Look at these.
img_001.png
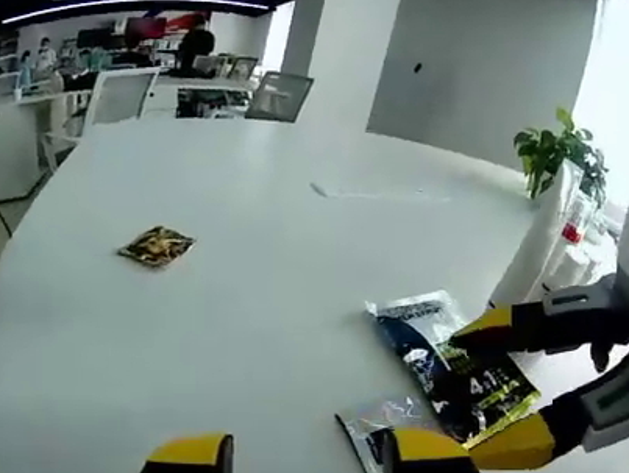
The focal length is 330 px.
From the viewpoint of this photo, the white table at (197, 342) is 21.8 cm away.
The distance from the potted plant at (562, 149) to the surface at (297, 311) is 104.4 cm.
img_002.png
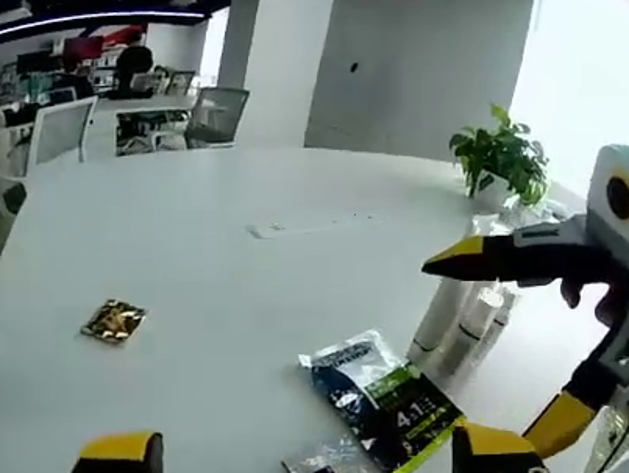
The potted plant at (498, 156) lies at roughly 93.3 cm from the camera.
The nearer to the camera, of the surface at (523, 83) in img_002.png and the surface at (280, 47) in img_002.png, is the surface at (523, 83) in img_002.png.
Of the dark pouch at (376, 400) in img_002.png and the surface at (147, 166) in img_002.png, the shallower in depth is the dark pouch at (376, 400) in img_002.png.
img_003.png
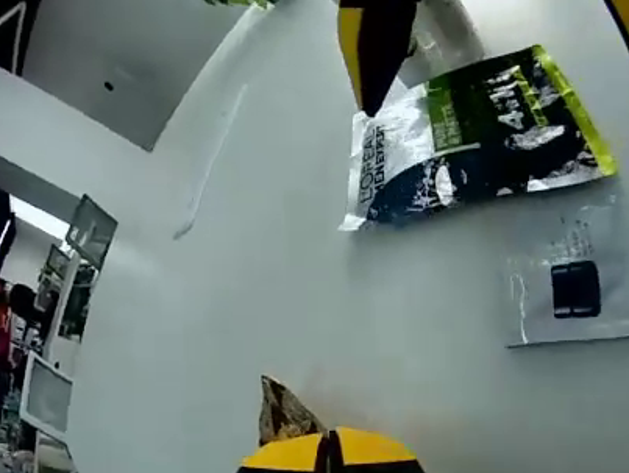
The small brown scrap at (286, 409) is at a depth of 13.6 cm.
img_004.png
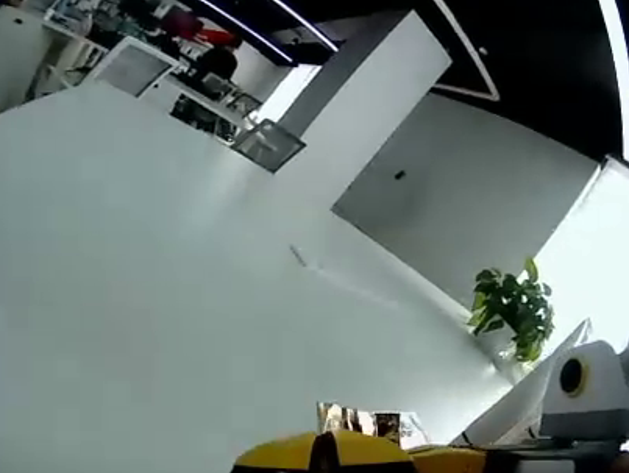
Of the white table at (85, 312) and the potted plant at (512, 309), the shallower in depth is the white table.
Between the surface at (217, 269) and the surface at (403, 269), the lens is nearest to the surface at (217, 269).
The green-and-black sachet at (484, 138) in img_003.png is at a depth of 16.1 cm.
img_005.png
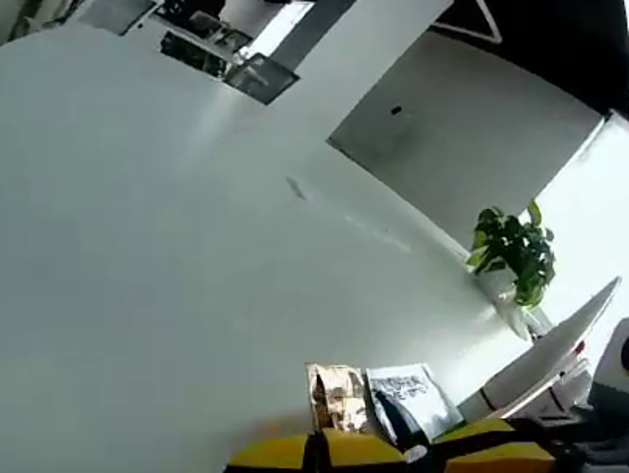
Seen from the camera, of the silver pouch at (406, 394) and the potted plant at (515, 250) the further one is the potted plant.
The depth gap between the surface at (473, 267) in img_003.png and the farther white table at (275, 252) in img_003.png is 10.6 cm.
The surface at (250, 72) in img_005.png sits 199.3 cm from the camera.
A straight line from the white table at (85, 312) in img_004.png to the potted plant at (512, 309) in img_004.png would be 112.6 cm long.
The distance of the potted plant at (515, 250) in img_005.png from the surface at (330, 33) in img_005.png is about 225.8 cm.
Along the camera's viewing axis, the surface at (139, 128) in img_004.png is 50.6 cm out.
